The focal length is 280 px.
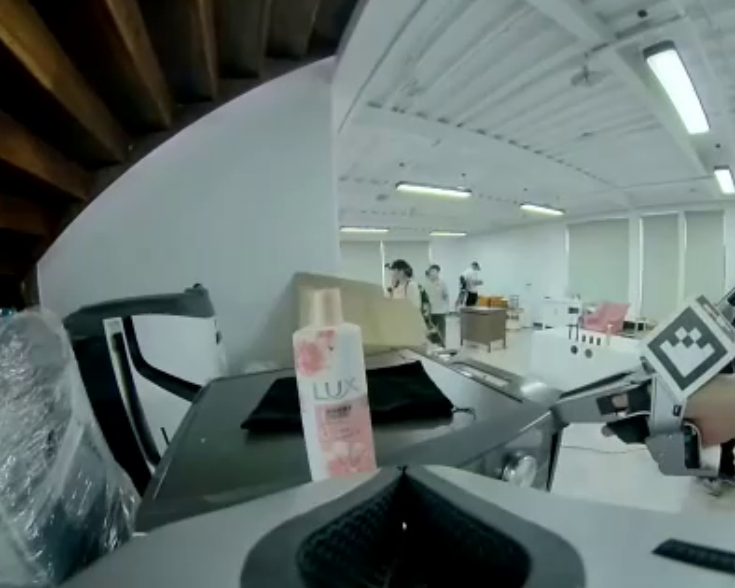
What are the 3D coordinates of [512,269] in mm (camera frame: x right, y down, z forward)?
(3067, -579, 5555)

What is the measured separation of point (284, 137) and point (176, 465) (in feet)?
5.43

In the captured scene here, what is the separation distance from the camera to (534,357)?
11.111 ft

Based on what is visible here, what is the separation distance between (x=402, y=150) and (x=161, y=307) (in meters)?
3.00

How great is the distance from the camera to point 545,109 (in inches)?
80.45

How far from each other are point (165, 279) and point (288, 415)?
4.259 ft

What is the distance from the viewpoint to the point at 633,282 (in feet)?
13.18

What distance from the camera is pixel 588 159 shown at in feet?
9.22

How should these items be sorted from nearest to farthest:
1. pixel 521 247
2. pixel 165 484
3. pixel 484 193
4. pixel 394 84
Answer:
pixel 165 484 < pixel 394 84 < pixel 484 193 < pixel 521 247

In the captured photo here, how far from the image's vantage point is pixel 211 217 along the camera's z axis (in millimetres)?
1393

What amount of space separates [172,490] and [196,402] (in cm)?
29.8

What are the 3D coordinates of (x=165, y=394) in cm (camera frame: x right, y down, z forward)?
(-76.7, 35.3, 89.5)

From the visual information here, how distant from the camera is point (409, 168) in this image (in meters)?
3.68

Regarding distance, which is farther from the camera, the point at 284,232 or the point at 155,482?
the point at 284,232

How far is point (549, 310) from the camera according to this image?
5.15 m

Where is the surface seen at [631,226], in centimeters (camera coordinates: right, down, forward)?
(490.0, -144.8, 400.2)

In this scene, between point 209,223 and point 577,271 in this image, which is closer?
point 209,223

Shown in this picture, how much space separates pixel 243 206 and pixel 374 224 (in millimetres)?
4115

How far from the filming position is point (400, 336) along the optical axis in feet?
3.69

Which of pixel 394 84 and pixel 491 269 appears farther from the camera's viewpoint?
pixel 491 269

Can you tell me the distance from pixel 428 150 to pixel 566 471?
3.38 metres

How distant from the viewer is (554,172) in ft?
10.69

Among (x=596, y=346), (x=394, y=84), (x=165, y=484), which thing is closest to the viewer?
(x=165, y=484)
